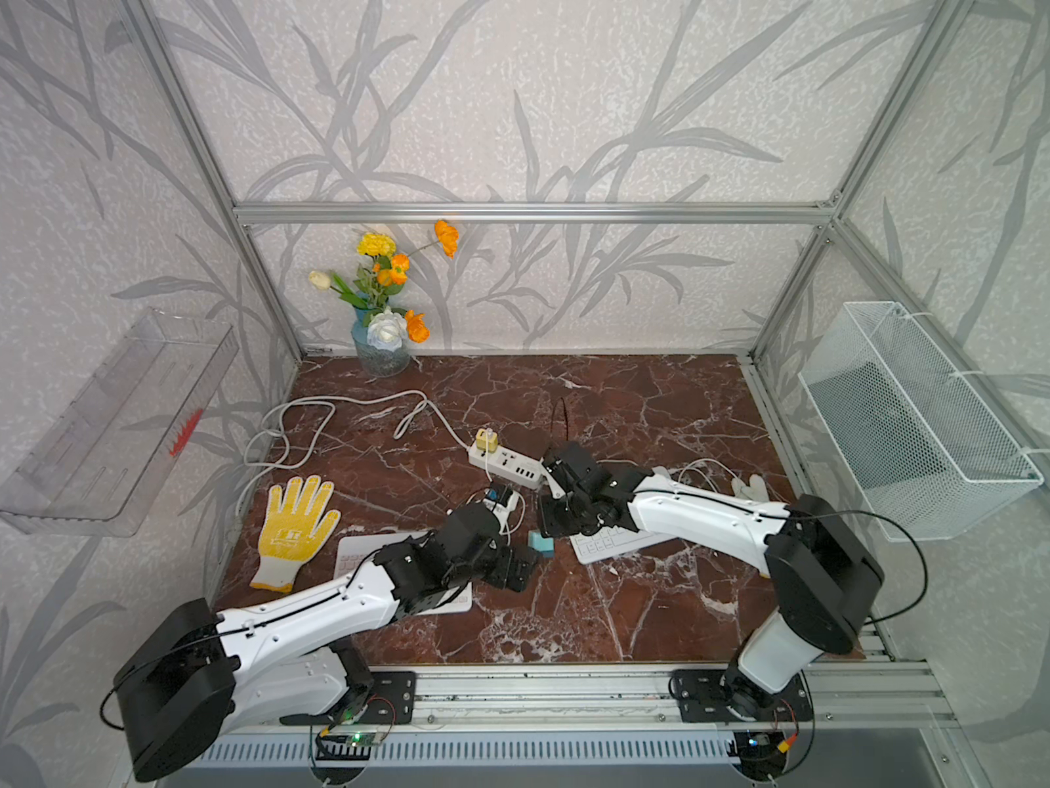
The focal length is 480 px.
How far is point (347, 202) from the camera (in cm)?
96.1
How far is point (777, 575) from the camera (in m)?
0.462
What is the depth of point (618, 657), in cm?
79.1
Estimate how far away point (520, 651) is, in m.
0.798
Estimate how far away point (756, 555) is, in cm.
48.8
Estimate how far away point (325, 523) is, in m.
0.938
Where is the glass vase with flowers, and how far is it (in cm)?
(382, 334), 90.1 cm
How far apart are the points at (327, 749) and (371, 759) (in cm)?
8.2
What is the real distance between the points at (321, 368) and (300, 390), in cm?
7.6
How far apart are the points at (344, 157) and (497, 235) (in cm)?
32.7
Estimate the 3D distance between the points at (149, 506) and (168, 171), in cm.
56.5
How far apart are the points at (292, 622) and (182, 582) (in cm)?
52.3
